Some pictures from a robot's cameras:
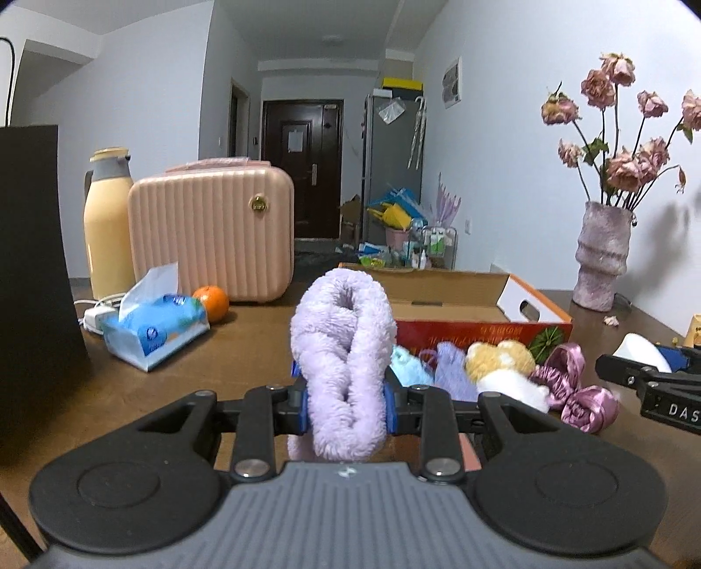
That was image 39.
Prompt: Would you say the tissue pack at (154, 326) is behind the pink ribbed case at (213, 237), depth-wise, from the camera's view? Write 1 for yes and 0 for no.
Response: 0

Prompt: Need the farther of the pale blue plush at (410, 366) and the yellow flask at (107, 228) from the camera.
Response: The yellow flask

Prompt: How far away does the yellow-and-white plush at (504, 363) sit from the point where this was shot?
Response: 311mm

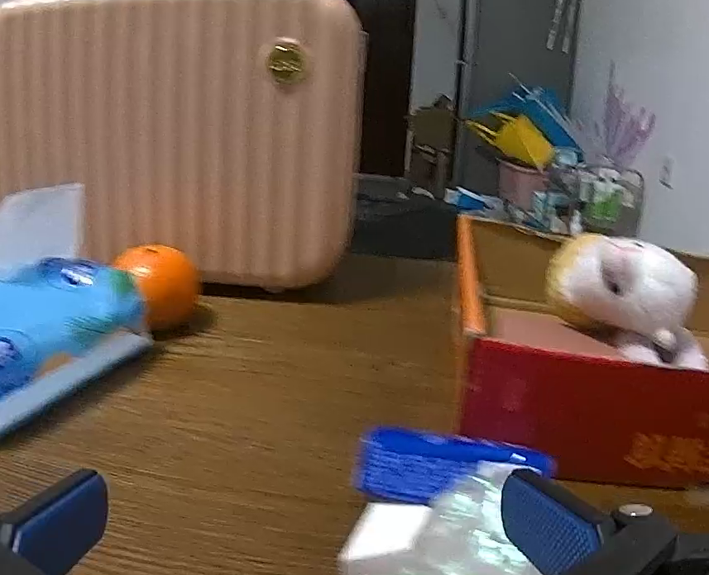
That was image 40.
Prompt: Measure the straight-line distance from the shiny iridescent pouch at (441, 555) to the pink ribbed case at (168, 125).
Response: 354mm

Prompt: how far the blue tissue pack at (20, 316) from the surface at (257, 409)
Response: 139mm

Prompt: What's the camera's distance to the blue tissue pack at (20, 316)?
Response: 289mm

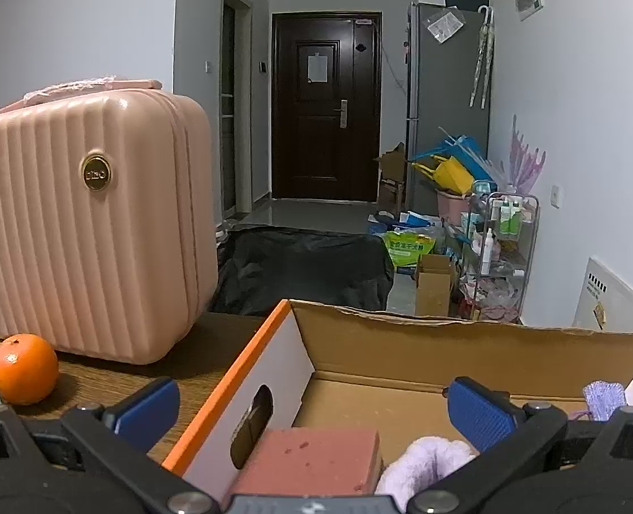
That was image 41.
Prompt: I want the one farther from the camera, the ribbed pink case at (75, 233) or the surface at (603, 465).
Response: The ribbed pink case at (75, 233)

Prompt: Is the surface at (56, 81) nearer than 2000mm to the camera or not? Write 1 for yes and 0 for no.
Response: 0

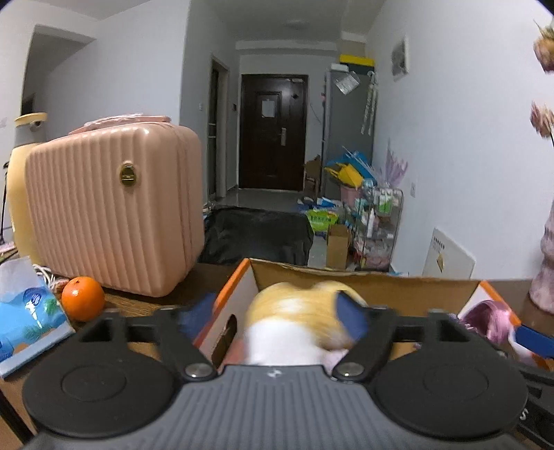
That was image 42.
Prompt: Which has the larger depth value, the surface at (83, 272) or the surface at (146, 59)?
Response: The surface at (146, 59)

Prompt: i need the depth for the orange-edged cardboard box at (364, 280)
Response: 303mm

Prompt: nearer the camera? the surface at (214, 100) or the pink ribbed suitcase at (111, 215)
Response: The pink ribbed suitcase at (111, 215)

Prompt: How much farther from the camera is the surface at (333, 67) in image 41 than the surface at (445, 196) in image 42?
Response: 3144mm

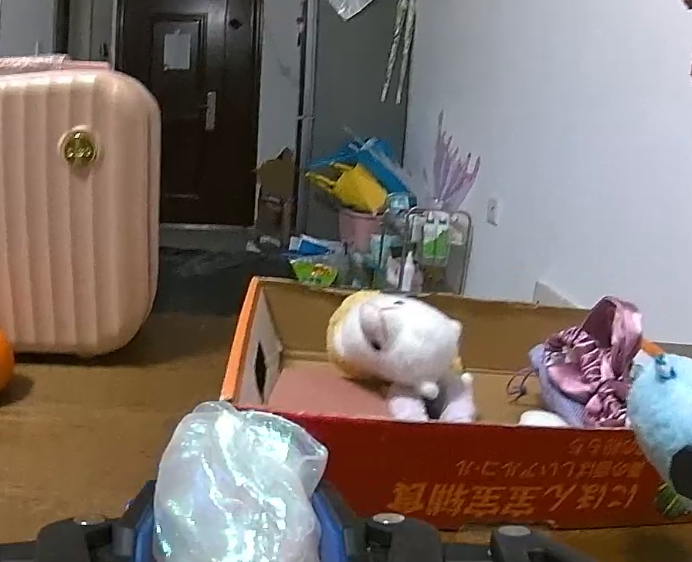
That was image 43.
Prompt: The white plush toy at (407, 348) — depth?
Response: 319mm

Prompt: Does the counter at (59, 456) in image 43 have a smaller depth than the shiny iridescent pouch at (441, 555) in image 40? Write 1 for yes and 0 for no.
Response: 0

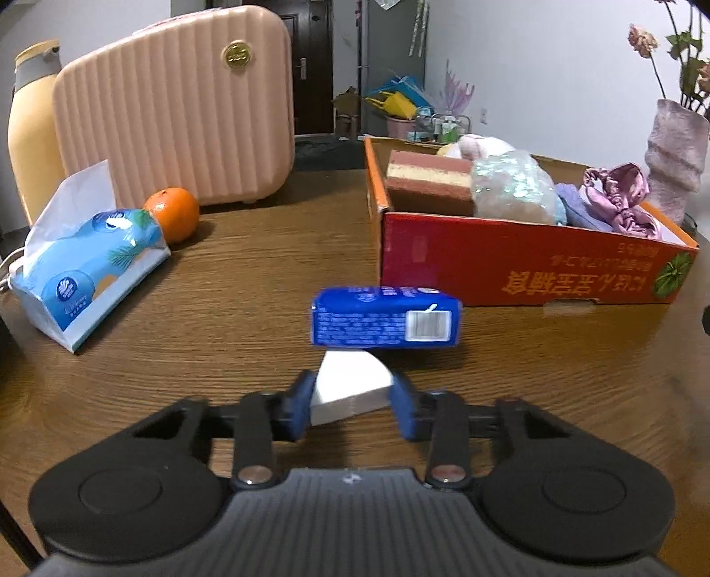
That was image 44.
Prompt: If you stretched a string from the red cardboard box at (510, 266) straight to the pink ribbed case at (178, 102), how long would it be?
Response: 351mm

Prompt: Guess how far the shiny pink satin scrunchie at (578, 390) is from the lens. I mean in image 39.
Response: 293mm

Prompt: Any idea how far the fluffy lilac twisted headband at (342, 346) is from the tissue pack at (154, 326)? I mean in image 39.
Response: 329mm

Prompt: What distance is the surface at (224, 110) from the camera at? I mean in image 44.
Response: 288mm

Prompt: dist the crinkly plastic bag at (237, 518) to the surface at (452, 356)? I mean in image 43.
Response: 231mm

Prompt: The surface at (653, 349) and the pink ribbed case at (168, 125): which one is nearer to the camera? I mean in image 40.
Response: The surface at (653, 349)

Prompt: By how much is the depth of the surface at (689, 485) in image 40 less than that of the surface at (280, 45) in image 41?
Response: 3985mm

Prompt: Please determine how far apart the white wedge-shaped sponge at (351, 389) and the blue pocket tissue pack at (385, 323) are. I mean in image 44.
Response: 39mm

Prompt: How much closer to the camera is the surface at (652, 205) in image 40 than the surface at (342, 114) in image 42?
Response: 667mm

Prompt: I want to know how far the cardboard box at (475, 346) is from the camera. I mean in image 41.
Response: 310mm

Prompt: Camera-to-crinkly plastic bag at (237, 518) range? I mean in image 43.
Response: 115mm

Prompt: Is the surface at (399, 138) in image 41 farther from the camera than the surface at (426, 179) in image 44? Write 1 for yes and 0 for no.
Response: 1

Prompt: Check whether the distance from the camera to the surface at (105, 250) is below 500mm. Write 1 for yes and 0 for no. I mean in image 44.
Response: 1

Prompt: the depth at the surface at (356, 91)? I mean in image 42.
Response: 2426mm

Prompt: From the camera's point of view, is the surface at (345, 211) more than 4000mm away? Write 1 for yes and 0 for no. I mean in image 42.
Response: 0

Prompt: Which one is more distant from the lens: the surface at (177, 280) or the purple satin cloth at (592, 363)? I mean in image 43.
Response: The surface at (177, 280)

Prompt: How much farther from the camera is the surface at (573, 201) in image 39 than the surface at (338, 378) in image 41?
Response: 590mm

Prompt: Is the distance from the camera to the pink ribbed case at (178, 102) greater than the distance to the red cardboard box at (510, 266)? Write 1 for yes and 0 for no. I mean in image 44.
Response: 1

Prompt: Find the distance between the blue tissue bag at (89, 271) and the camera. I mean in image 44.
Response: 187mm

